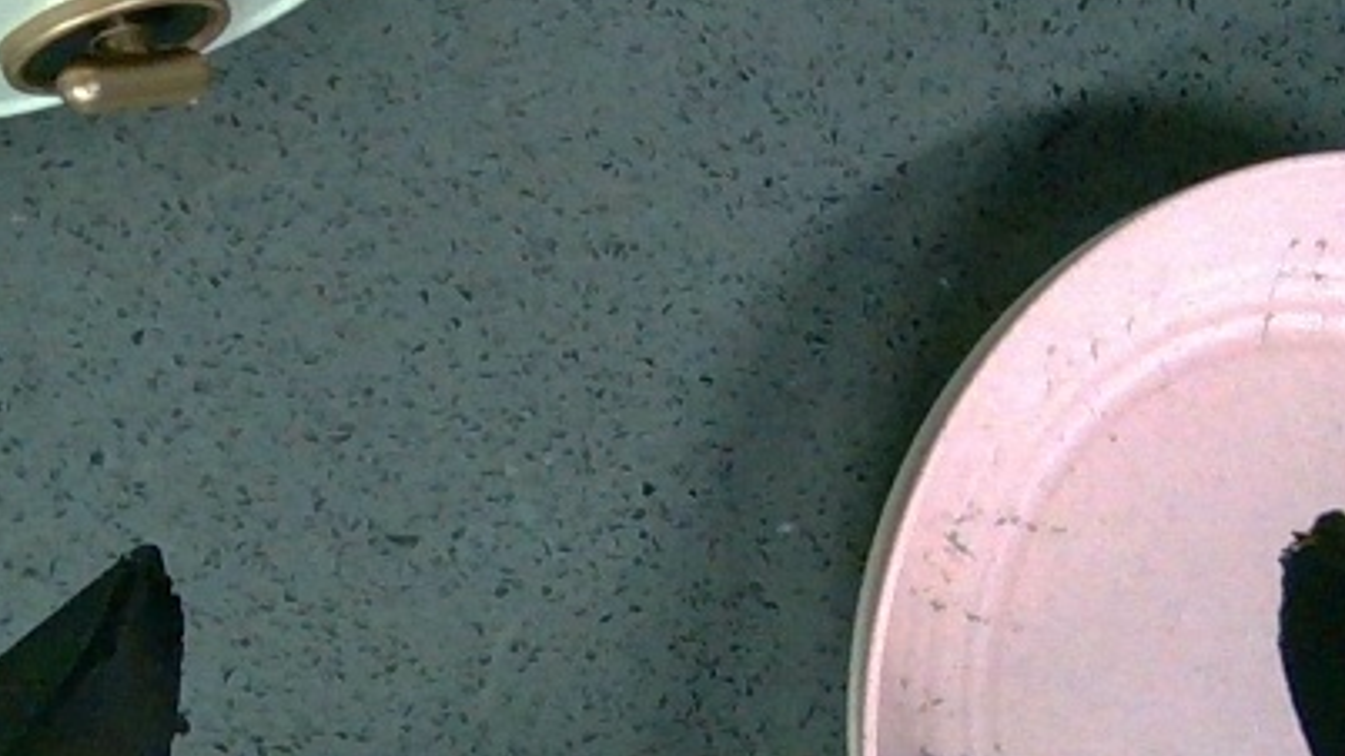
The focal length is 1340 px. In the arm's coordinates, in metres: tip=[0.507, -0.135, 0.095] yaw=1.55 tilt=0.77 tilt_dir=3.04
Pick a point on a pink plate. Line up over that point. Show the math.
Pink plate: at (1102, 717)
Going straight down, the gripper lands at: (559, 605)
Offset right in the image ~ 0.111 m
Offset up in the image ~ -0.021 m
Image right, in the arm's axes = (cos(yaw), sin(yaw)) = (cos(1.55), sin(1.55)) = (0.021, 1.000)
Image up, in the arm's axes = (-sin(yaw), cos(yaw)) = (-1.000, 0.021)
Move = offset right * image right + offset up * image up = 0.111 * (0.021, 1.000) + (-0.021) * (-1.000, 0.021) = (0.023, 0.111) m
Target = tip + move = (0.507, -0.135) + (0.023, 0.111) = (0.530, -0.024) m
Length of the move = sqrt(0.023**2 + 0.111**2) = 0.113 m
Already lined up (within 0.02 m)? 0.113 >= 0.02, so no
